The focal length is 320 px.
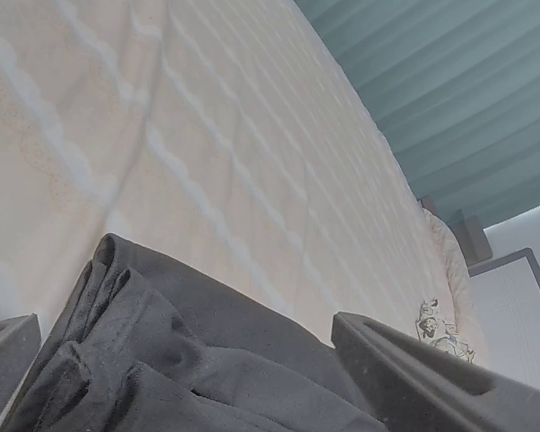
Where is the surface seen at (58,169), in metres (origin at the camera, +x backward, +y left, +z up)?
(-0.149, 0.115, 0.023)

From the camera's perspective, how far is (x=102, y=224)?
0.165 m

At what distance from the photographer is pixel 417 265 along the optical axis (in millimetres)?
939

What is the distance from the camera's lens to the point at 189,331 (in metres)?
0.178

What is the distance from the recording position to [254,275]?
0.276 metres

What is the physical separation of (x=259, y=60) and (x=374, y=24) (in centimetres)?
125.5

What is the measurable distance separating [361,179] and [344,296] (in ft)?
1.190

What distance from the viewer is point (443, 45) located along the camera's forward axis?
139.0cm

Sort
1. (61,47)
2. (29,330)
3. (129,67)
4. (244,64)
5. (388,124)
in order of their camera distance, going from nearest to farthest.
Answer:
(29,330) < (61,47) < (129,67) < (244,64) < (388,124)

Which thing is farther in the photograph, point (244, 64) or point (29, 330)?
point (244, 64)

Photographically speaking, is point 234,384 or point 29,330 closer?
point 29,330

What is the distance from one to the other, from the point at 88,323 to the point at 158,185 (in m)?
0.111

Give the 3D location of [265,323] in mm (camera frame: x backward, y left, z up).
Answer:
(-240, 1, -80)

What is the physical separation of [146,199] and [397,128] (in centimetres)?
174.3

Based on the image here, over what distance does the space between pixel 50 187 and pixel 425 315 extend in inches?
31.95

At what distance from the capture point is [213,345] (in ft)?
0.633

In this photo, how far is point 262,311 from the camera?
24.2 cm

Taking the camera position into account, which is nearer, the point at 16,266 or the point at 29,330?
the point at 29,330

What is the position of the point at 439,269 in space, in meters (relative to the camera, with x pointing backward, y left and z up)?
(-1.236, -0.663, -0.217)

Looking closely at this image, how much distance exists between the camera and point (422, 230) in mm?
1249

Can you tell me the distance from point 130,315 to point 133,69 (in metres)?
0.192

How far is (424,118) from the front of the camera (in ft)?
5.339

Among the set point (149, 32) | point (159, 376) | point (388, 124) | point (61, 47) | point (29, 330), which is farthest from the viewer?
point (388, 124)
